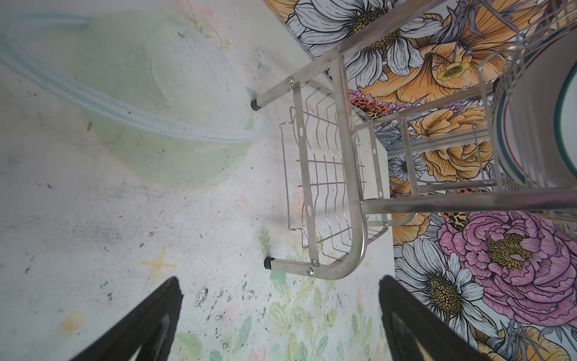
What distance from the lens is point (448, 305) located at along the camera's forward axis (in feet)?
2.20

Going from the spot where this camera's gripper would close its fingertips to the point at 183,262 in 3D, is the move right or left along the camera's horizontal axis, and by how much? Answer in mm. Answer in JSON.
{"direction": "left", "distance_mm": 105}

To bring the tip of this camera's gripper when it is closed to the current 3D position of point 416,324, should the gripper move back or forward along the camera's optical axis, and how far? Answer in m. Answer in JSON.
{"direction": "back", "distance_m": 0.021}

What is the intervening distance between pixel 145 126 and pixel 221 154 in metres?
0.09

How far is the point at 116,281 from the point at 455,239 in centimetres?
92.4

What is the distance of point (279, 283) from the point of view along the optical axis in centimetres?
31.0

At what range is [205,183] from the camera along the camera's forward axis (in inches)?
9.60

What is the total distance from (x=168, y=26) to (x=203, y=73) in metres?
0.06

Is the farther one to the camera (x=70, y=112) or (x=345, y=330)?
(x=345, y=330)

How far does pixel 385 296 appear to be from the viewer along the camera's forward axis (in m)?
0.09

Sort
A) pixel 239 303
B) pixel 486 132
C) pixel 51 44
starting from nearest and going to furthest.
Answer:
pixel 51 44 → pixel 239 303 → pixel 486 132

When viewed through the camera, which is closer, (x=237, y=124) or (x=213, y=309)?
(x=213, y=309)

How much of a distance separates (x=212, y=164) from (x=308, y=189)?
124 mm

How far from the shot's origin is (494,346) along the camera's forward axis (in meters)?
0.58

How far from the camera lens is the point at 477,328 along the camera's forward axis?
0.62 m

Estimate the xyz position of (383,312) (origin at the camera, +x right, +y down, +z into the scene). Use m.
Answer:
(0.048, 0.061, 0.095)

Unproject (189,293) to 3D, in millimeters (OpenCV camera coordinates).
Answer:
(-99, 118, 215)

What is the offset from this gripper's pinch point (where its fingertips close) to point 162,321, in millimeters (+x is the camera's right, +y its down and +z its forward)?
(-47, 3, -17)

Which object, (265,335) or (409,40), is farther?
(409,40)

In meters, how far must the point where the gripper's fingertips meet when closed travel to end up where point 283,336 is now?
0.27

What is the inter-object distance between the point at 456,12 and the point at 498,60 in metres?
0.19

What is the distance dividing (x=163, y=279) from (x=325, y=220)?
1.018 ft

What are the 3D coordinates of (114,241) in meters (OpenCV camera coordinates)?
(-0.146, 0.055, 0.176)

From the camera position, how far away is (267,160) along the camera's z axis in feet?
1.07

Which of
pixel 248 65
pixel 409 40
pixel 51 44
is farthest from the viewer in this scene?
pixel 409 40

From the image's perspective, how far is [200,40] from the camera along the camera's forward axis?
26.7cm

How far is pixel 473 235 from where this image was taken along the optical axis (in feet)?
2.21
